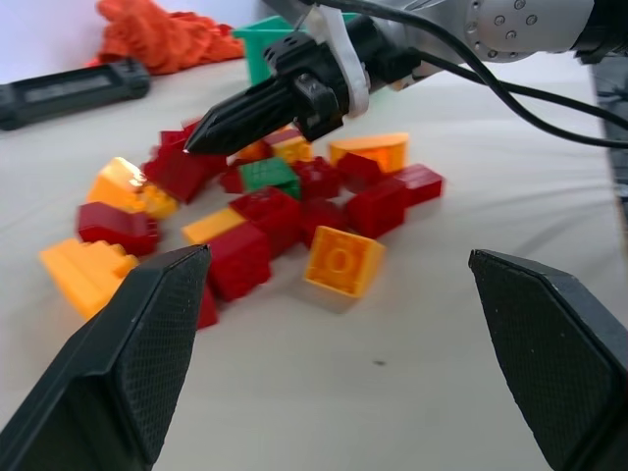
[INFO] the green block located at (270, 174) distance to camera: 26.3 cm
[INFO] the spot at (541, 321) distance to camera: 7.3 cm
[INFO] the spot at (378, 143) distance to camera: 30.2 cm
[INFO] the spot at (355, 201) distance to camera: 24.4 cm
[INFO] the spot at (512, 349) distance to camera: 8.1 cm
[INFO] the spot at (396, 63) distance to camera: 24.1 cm
